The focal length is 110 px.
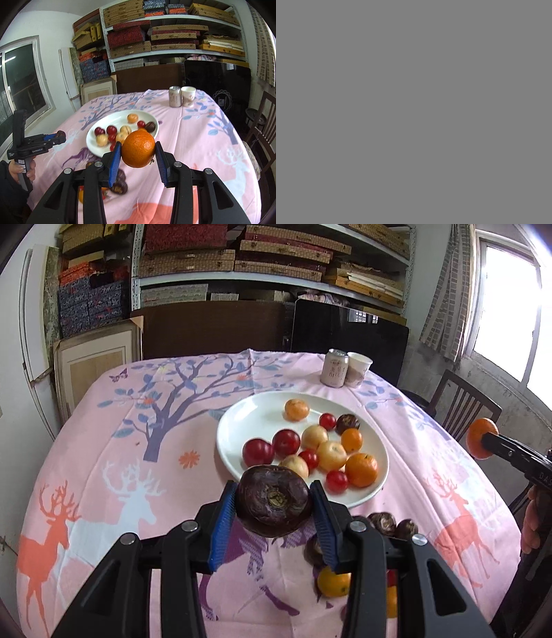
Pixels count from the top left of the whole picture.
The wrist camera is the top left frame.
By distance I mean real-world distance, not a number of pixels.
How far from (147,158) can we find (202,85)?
1.201 m

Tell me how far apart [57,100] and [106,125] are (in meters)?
1.264

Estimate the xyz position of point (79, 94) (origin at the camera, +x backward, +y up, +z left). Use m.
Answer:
(-1.526, 0.383, 0.965)

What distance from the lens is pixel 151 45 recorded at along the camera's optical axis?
40.90 inches

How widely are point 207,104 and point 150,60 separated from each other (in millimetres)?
1070

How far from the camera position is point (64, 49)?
1.056 m

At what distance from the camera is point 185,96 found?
44.4cm

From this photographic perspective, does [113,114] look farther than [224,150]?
Yes

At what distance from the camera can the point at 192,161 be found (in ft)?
0.734

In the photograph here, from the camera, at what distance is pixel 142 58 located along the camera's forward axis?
1.187 meters

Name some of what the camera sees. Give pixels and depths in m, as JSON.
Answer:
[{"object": "plate", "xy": [114, 120], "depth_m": 0.448}]

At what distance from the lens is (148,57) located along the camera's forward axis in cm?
122.8

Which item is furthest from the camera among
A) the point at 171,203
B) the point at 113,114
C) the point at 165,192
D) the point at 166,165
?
the point at 113,114

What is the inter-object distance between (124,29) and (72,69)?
0.996 m

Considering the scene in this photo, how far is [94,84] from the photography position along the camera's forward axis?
1.402 metres

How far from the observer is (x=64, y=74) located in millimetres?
1191

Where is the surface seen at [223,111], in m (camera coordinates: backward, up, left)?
(-0.998, 0.074, -1.039)

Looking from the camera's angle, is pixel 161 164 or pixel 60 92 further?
pixel 60 92
